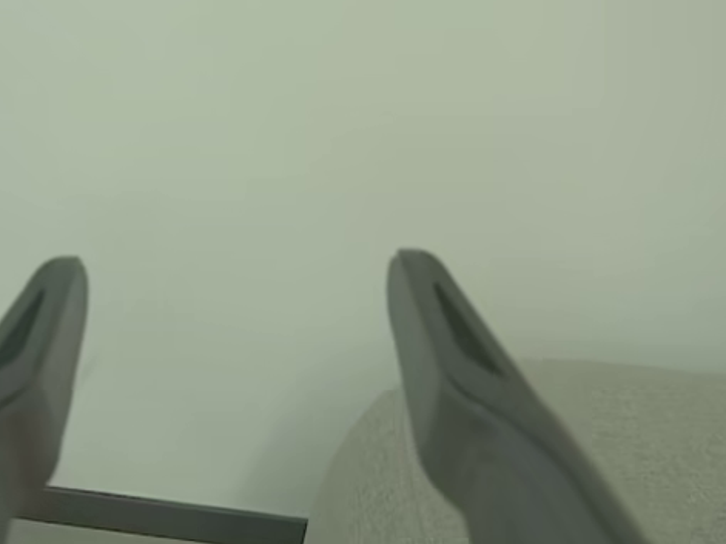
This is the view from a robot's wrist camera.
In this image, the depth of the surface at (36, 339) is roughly 8.4 cm.
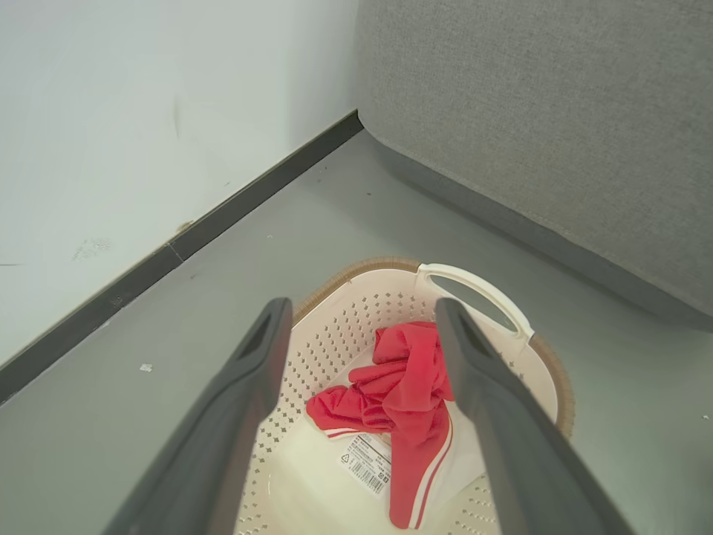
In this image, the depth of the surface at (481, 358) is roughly 7.7 cm.
